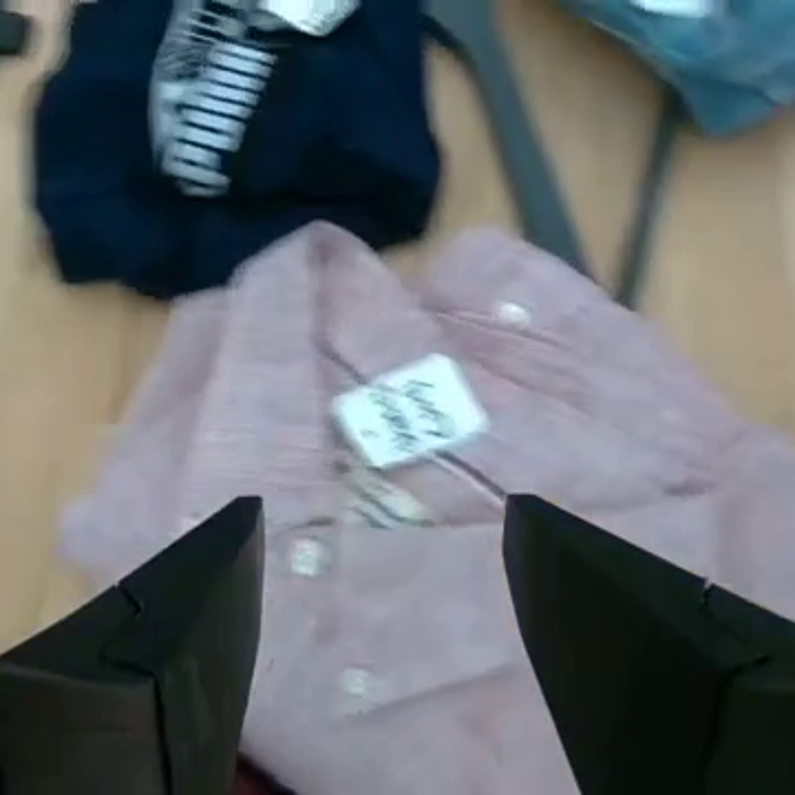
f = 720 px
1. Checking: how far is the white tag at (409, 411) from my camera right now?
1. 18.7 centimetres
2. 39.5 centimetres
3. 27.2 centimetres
3
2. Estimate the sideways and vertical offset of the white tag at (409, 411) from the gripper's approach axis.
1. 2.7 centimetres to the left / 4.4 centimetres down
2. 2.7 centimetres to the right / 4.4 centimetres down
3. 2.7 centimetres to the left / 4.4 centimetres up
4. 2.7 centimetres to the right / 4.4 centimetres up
2
